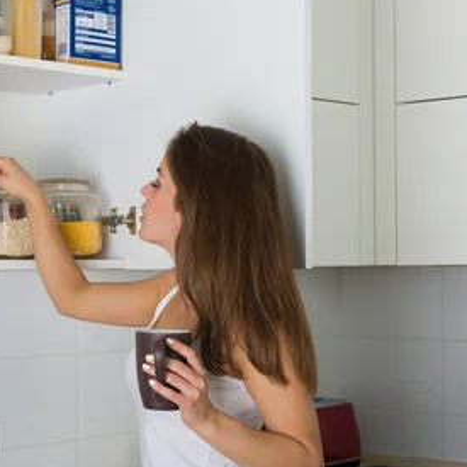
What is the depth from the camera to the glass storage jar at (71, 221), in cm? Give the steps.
Edge pixels: (61, 178), (95, 255)
Physical size across the line of sight ~ 15.9 cm
Size in the image = sqrt((95 - 61)**2 + (255 - 178)**2) = 84 px
Focal length ~ 1150 px
Depth = focal length * physical size / size in the image = 1150 * 15.9 / 84 = 217.7 cm
